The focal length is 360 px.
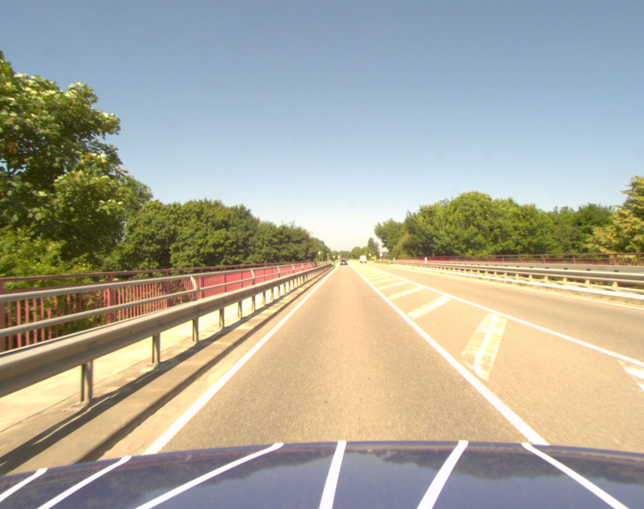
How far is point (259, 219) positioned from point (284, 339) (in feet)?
164

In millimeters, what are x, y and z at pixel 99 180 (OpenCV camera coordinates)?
(-5159, -1712, 8747)

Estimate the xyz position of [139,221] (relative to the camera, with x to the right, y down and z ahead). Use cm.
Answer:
(-2306, -413, 4750)

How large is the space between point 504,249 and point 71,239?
63.2m

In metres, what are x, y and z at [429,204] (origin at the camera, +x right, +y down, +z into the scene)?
(16.87, -7.75, 54.88)

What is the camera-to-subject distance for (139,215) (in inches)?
1945

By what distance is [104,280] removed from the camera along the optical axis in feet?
23.9

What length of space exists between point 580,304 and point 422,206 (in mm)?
46281

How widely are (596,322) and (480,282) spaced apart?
39.3 feet

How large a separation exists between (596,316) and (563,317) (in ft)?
2.61

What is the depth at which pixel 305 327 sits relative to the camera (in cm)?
892

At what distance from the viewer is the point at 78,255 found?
30.7ft

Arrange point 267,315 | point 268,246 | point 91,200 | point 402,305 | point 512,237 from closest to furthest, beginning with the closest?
1. point 91,200
2. point 267,315
3. point 402,305
4. point 268,246
5. point 512,237

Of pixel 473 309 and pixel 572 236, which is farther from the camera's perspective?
pixel 572 236

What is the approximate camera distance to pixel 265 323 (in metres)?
9.05

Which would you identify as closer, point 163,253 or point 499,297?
point 499,297

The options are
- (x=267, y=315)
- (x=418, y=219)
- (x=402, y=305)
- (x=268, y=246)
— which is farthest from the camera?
(x=418, y=219)

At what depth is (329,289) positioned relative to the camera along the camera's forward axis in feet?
61.6

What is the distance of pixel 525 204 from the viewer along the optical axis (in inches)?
2533

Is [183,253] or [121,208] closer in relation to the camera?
[121,208]

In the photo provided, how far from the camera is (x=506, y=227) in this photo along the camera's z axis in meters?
56.9

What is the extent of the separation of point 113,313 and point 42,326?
1.58 meters

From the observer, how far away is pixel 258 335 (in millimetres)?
8232
